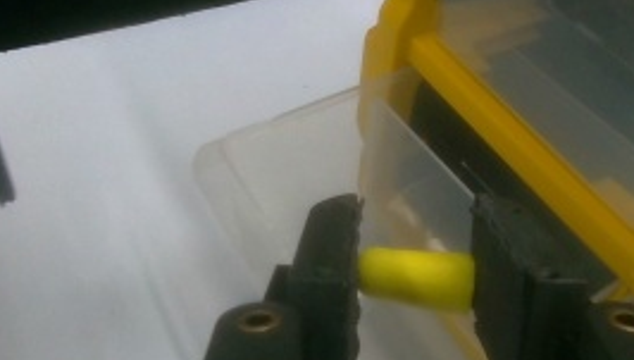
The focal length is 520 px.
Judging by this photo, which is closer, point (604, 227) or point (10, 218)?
point (604, 227)

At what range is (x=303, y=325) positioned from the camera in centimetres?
7.7

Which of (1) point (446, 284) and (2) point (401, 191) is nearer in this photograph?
(1) point (446, 284)

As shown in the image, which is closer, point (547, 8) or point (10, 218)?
point (547, 8)

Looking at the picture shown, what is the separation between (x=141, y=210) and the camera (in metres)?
0.298

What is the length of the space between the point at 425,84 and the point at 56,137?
23.6 centimetres

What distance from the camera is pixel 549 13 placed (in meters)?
0.158

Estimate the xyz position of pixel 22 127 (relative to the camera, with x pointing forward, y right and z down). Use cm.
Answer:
(33.8, -18.0, -3.2)

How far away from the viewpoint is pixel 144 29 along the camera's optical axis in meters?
0.406

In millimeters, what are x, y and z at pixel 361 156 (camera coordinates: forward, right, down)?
(226, 20, -10)

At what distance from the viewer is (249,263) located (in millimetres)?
166

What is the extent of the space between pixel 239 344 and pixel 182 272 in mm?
215

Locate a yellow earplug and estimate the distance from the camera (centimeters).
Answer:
(418, 277), 9.9 centimeters

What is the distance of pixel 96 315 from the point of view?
10.08 inches

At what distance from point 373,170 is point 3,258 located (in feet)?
0.640

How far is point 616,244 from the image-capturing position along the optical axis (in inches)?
5.73

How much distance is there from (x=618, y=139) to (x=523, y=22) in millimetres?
50

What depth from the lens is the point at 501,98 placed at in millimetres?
182
